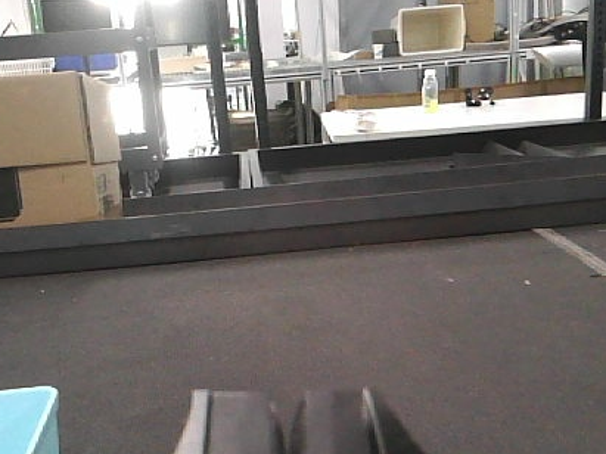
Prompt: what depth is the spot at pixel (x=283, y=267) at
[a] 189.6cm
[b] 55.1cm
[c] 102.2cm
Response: [c] 102.2cm

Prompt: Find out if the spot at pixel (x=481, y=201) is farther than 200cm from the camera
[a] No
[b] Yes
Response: [a] No

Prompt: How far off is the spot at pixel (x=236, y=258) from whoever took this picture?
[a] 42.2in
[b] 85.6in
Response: [a] 42.2in

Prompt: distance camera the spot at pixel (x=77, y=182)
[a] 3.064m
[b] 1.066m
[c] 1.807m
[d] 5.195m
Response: [b] 1.066m

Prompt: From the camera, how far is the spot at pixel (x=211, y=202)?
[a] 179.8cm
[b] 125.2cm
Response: [b] 125.2cm

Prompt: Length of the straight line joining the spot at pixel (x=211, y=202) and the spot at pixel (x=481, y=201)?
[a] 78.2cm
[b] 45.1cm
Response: [b] 45.1cm

